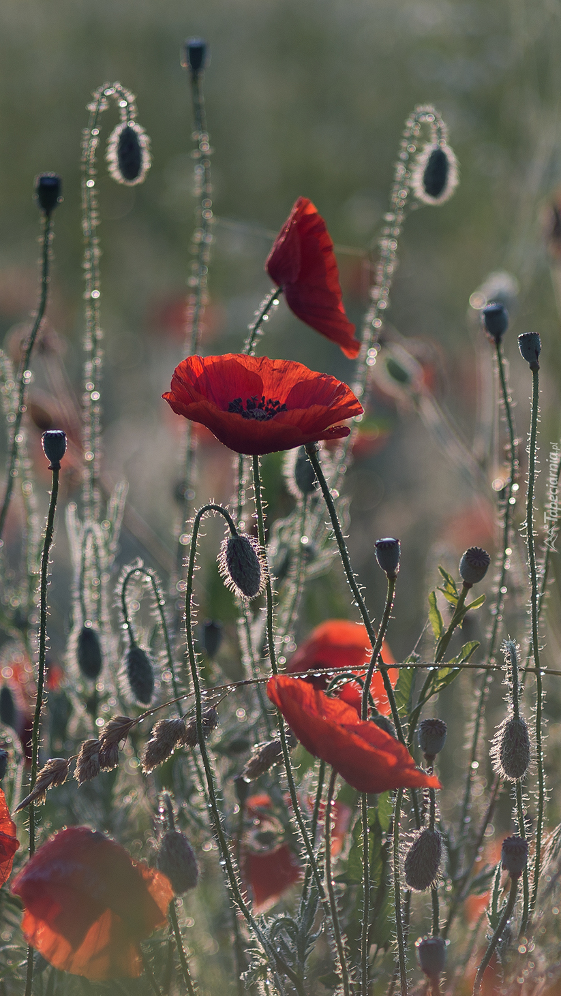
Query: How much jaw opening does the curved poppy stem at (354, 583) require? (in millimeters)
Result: 2 mm.
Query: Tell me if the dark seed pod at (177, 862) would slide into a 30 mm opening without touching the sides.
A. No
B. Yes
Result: B
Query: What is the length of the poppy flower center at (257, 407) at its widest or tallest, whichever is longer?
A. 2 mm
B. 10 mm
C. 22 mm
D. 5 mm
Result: C
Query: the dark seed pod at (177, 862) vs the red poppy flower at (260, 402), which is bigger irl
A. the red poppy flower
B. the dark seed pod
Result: A
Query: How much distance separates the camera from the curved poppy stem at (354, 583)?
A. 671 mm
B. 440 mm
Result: B
